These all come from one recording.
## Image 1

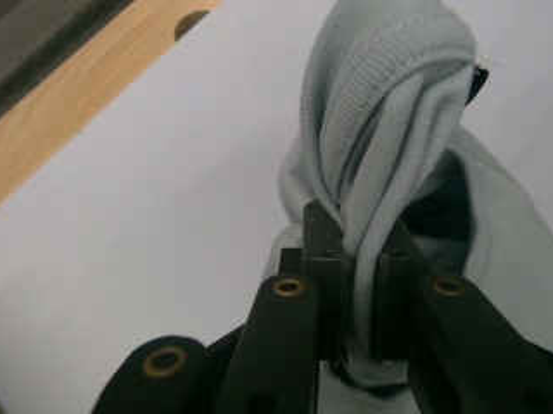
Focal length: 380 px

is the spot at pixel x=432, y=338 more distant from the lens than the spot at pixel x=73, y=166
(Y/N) N
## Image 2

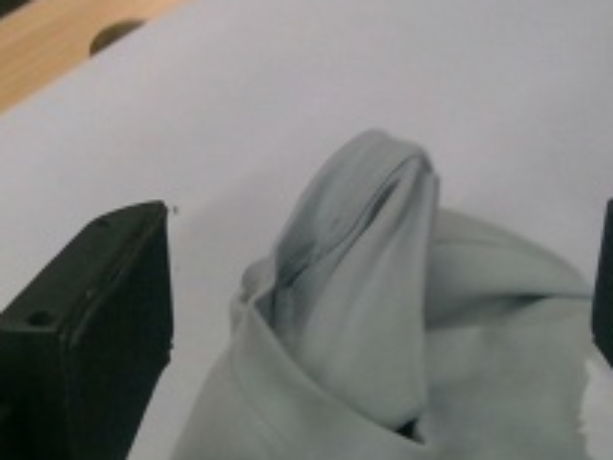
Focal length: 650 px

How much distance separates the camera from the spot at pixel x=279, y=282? 8.0 inches
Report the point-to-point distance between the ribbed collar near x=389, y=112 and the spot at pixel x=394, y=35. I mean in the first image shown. 0.6 inches
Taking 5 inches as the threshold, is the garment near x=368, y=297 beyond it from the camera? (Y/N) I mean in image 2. Y
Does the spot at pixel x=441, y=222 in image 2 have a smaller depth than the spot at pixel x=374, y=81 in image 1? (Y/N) N
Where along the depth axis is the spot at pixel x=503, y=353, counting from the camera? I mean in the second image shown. 9.0 inches
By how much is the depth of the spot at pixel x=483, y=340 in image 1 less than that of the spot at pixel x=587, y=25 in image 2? 13.4 inches
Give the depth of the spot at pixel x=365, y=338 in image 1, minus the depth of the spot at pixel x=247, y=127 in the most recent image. -10.9 inches
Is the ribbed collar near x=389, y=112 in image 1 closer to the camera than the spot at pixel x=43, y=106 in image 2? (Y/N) Y
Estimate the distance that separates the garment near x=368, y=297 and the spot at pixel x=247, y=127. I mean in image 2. 7.5 inches
